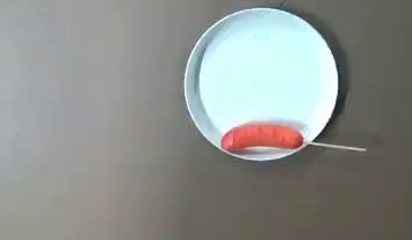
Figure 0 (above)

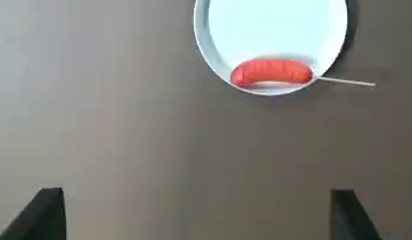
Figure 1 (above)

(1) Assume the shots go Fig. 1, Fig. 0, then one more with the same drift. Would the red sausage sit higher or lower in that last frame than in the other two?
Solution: Lower.
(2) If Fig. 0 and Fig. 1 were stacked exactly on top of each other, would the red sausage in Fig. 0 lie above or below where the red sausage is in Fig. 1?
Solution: Below.
